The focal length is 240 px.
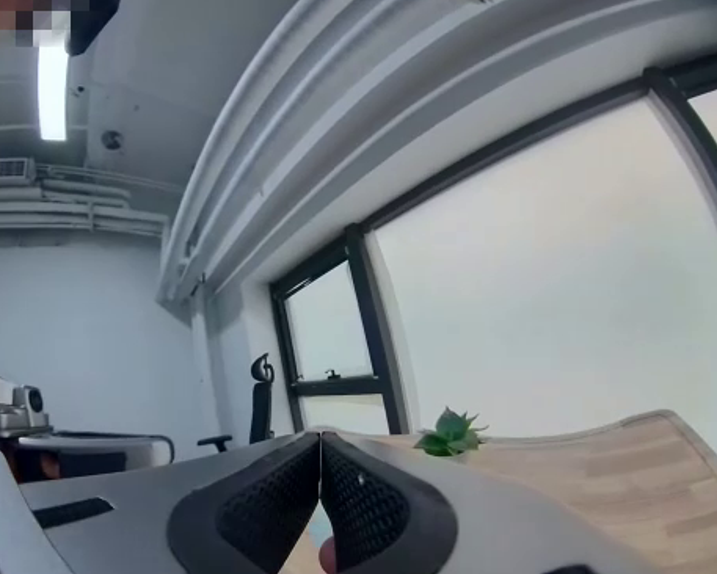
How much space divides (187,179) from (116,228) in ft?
2.995

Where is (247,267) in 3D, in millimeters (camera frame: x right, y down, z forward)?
(-822, -162, 1646)

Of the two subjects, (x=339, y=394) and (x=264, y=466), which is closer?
(x=264, y=466)

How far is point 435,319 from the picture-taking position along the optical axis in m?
1.114

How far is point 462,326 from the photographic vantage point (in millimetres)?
1031

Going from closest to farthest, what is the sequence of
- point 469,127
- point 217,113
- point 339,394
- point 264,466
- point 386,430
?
point 264,466 → point 469,127 → point 386,430 → point 339,394 → point 217,113

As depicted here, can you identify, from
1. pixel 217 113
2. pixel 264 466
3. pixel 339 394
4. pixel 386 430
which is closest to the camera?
pixel 264 466

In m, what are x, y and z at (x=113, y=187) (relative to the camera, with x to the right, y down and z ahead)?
(-2.359, -1.113, 1.567)

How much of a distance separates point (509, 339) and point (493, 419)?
353mm

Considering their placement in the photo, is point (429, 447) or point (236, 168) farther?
point (236, 168)

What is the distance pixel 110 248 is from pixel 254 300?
180.6cm

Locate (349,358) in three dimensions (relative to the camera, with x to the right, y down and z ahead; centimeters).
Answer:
(-5.1, 43.6, 140.8)

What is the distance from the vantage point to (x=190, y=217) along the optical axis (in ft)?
3.706

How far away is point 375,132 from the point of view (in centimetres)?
97.8

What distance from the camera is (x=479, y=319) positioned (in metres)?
0.987

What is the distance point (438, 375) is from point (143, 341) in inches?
97.84

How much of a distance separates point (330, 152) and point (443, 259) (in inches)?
29.04

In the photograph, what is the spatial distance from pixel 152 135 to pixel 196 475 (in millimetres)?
2713

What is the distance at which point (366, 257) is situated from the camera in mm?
1320

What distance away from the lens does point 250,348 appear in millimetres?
1541

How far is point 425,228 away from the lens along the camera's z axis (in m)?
1.172

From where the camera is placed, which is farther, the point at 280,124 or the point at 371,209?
the point at 371,209

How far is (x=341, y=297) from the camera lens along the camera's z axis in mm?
1461
